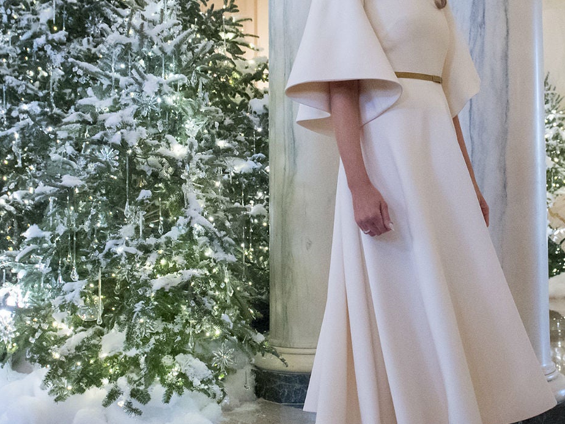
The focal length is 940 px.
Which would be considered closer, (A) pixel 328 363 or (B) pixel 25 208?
(A) pixel 328 363

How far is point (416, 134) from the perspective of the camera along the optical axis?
268 cm

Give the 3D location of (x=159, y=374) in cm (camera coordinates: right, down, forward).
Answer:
(-56, 74, 444)

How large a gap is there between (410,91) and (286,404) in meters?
2.58

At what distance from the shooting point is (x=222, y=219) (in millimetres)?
4692

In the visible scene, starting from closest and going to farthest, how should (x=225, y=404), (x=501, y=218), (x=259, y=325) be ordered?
(x=501, y=218) → (x=225, y=404) → (x=259, y=325)

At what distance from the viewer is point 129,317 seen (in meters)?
4.47

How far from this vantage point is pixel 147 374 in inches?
174

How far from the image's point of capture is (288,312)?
4983 mm

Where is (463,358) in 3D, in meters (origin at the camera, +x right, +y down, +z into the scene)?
(0.50, 0.40, 2.61)

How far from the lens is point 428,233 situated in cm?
262

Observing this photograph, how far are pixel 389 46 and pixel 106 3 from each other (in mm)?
2940

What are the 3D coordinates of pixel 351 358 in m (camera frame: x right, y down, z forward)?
(0.20, 0.42, 2.74)

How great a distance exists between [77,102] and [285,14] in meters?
1.15

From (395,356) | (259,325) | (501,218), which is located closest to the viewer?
(395,356)

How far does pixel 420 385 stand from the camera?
8.76 ft

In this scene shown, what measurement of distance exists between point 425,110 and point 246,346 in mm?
2399

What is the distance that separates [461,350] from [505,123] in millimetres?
1663

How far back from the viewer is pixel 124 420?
4.38 metres

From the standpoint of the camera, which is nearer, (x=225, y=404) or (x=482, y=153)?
(x=482, y=153)

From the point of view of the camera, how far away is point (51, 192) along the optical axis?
4578 millimetres

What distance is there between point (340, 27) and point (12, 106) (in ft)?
10.5

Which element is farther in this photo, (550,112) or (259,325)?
(550,112)
